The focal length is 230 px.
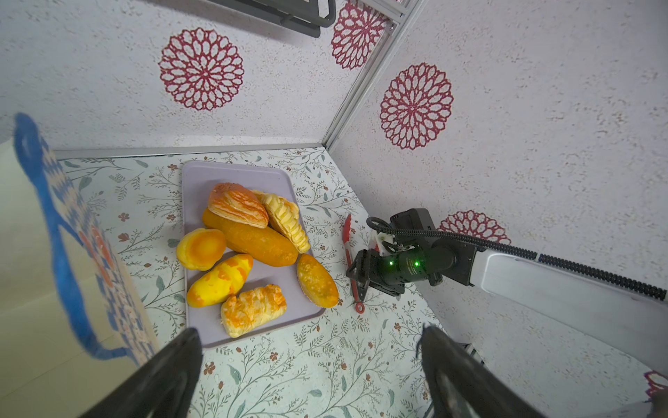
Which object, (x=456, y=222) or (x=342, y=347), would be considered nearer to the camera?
(x=342, y=347)

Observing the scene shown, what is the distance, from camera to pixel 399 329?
561 millimetres

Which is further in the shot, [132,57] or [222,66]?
[222,66]

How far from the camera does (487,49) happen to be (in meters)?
0.500

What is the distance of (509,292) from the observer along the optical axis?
1.000 ft

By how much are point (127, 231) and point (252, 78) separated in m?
0.408

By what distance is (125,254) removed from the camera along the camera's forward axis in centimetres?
39.8

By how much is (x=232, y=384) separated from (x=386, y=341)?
33.5cm

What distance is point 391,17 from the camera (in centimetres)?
57.2

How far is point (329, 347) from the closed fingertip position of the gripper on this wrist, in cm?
42.7

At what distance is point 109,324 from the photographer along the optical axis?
0.136m

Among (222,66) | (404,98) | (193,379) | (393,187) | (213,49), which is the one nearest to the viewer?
(193,379)

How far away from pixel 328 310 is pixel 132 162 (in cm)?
51.2

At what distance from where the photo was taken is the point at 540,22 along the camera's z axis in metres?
0.436

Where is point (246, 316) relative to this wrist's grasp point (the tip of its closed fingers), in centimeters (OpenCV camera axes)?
(-11.0, 11.7, 28.9)

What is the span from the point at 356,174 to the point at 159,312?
26.85 inches

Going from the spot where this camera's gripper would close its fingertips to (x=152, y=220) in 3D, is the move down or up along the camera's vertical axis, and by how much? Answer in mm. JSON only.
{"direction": "up", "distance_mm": 27}

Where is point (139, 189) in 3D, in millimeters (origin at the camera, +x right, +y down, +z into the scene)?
(-351, -33, 470)

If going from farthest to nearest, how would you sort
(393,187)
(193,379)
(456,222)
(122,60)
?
(393,187), (456,222), (122,60), (193,379)

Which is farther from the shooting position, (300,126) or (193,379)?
(300,126)

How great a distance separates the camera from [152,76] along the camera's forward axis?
457 millimetres

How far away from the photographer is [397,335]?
0.550m

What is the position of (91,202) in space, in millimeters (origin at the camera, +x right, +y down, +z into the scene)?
(-399, -7, 418)

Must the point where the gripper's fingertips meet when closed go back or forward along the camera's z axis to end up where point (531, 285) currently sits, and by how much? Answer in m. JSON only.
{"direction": "forward", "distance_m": 0.194}

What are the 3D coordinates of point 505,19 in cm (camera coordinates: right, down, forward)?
(38.7, -35.4, 47.0)

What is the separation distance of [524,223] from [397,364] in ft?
1.325

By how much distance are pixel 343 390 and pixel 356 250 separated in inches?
11.80
